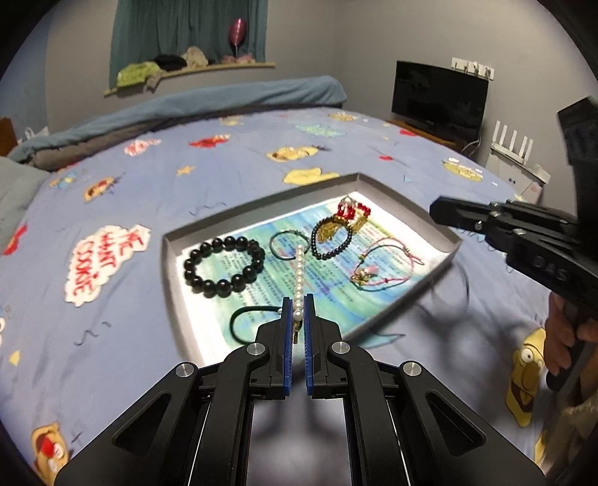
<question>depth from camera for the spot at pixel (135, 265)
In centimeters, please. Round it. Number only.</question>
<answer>23</answer>
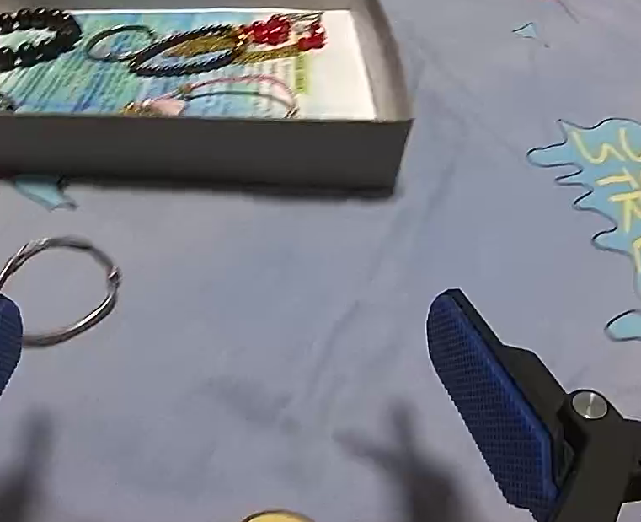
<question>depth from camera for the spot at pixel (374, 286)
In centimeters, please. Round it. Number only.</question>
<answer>19</answer>
